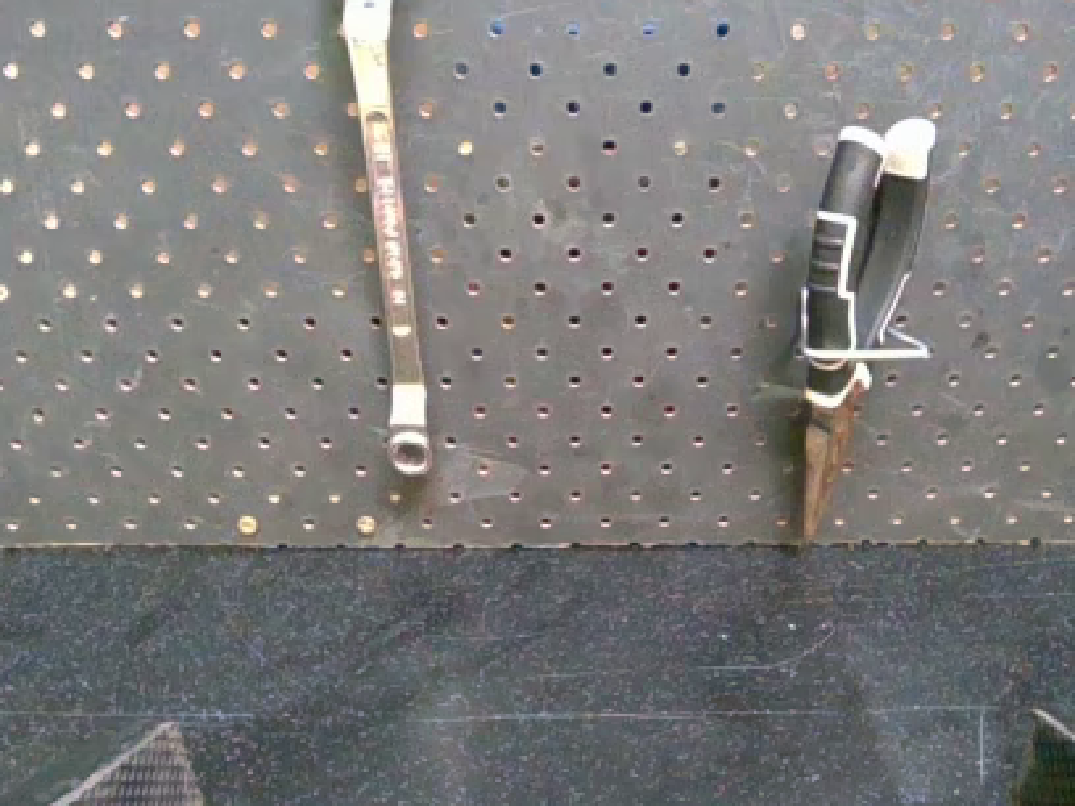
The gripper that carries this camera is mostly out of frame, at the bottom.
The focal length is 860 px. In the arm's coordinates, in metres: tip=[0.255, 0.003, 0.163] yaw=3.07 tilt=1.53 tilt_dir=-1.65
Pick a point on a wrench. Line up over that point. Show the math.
Wrench: pixel (393, 241)
Where the gripper would land: below the image
Gap right in the image ≈ -0.084 m
Gap up in the image ≈ 0.240 m
Image right, in the arm's axes = (cos(yaw), sin(yaw)) = (cos(3.07), sin(3.07)) = (-0.997, 0.072)
Image up, in the arm's axes = (-sin(yaw), cos(yaw)) = (-0.072, -0.997)
Move = gap right * image right + gap up * image up = -0.084 * (-0.997, 0.072) + 0.240 * (-0.072, -0.997) = (0.066, -0.245) m
Goal = tip + move = (0.255, 0.003) + (0.066, -0.245) = (0.321, -0.242) m
Length of the move = sqrt(0.066^2 + (-0.245)^2) = 0.254 m
Already lined up (within 0.02 m)? 0.254 >= 0.02, so no
